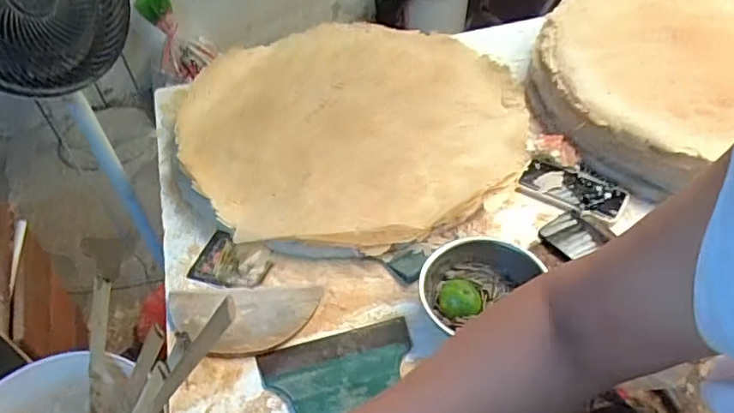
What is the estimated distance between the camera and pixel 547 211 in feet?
2.852

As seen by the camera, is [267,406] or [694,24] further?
[694,24]

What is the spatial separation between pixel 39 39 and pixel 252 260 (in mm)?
446

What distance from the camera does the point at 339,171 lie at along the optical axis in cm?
91.6

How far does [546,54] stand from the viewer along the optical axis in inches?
40.05

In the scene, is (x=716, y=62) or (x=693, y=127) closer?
(x=693, y=127)

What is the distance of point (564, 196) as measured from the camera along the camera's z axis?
87.4cm

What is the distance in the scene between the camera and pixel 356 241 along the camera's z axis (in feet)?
2.613

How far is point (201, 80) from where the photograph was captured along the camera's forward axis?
3.531ft

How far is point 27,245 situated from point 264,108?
0.664 m

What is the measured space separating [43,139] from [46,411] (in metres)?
1.661

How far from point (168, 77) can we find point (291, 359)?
1.760m

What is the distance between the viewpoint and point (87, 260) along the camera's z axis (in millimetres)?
1775

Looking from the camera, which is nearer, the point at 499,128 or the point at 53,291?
the point at 499,128

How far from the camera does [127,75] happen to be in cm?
218.0

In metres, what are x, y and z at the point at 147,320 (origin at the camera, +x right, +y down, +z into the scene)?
(-0.602, 0.314, 1.507)

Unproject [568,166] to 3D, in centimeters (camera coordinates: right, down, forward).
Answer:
(33.8, -6.7, 91.8)

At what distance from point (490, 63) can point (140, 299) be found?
3.869 feet

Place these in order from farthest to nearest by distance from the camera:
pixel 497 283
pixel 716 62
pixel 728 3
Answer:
pixel 728 3 → pixel 716 62 → pixel 497 283

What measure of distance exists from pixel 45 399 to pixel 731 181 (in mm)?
852

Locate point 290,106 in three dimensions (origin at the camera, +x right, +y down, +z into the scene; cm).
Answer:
(-14.1, -18.3, 100.6)

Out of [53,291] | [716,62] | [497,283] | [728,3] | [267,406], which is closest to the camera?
[267,406]

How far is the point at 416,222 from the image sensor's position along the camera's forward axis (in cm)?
83.1
